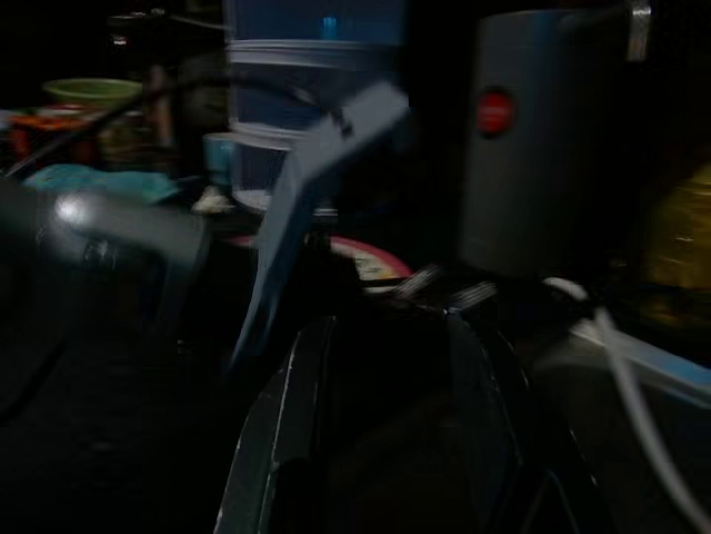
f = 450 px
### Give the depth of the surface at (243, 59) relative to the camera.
about 22 inches

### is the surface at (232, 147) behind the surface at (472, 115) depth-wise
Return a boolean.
true

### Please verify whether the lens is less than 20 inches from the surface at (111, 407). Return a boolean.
true

